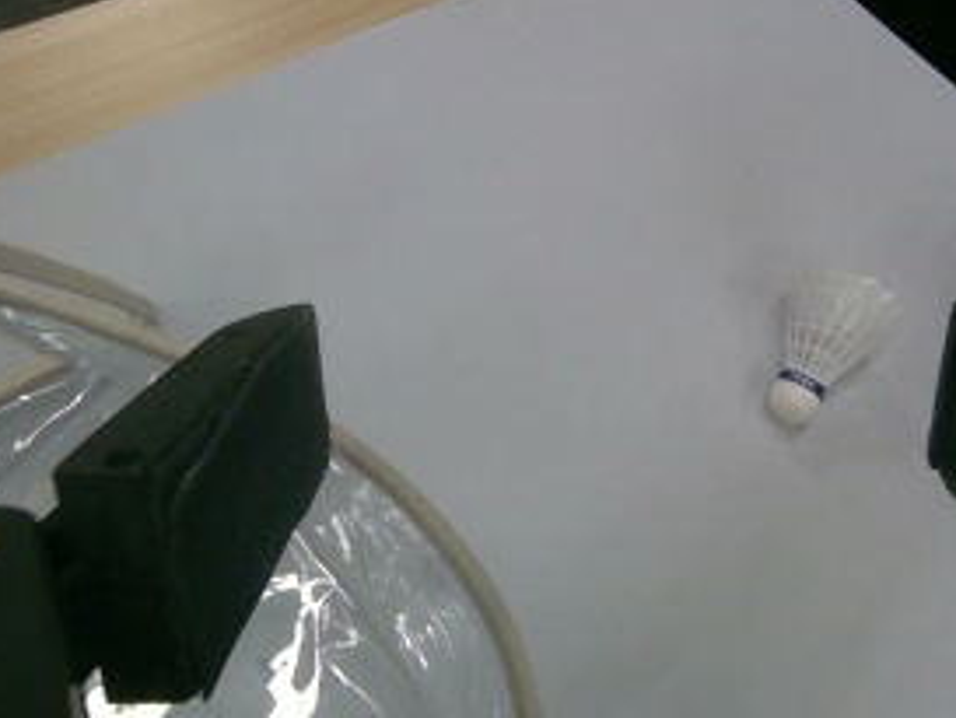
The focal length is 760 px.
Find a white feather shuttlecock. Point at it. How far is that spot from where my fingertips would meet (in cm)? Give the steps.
Where the fingertips would meet: at (623, 341), depth ≈ 11.2 cm
White feather shuttlecock: at (845, 309), depth ≈ 38.0 cm
Ahead = object depth - fingertip depth = 38.0 - 11.2 = 26.8 cm
Right of the fingertips ≈ 13.7 cm
Down from the fingertips ≈ 0.0 cm
Straight-line distance = √(ahead² + right² + down²) = √(26.8² + 13.7² + 0.0²) = 30.1 cm
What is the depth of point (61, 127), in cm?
38.1
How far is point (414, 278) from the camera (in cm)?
37.3
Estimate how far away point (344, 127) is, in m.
0.405
